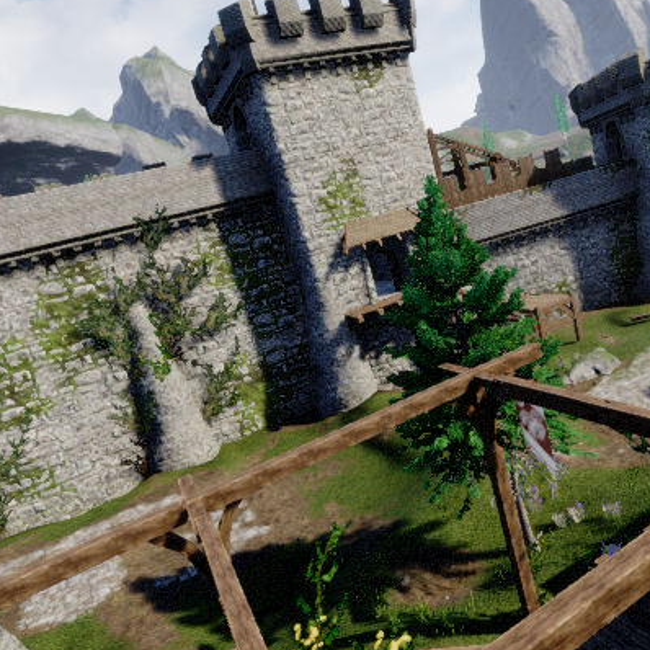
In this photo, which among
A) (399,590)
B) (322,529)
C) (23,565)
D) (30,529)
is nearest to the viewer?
(399,590)

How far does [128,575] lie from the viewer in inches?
830

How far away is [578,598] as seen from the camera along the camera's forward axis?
4.62 meters

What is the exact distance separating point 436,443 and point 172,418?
20.0m

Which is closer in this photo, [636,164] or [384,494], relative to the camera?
[384,494]

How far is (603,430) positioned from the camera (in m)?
22.0

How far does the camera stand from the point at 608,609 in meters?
4.64

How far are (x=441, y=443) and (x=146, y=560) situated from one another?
14889mm

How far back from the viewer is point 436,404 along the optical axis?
10.7 meters

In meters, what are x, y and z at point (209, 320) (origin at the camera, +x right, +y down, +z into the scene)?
(-6.54, -0.26, 30.67)

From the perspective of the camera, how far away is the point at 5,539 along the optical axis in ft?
89.0

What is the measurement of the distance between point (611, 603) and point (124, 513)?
84.2 feet

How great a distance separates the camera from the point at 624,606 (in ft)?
15.5

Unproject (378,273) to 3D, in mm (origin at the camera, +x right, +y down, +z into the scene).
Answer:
(4175, -3999, 40103)

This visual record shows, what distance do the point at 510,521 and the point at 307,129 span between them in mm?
23961

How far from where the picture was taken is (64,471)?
2898cm

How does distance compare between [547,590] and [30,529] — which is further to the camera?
[30,529]

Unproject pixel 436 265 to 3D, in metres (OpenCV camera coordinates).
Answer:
(2.95, -1.57, 13.45)

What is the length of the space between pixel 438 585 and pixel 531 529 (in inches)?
145

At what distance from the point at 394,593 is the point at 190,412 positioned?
18.1m

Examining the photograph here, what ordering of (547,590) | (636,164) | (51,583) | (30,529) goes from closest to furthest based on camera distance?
(51,583) < (547,590) < (30,529) < (636,164)

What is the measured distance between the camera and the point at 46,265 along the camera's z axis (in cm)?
2795

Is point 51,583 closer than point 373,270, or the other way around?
point 51,583
